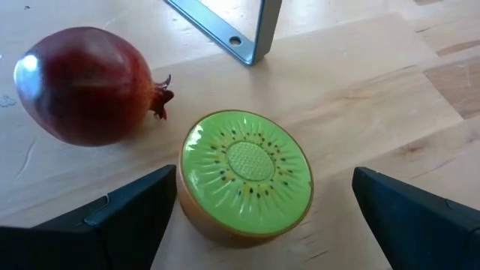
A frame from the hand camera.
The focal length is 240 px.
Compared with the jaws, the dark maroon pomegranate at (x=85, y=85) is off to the left.
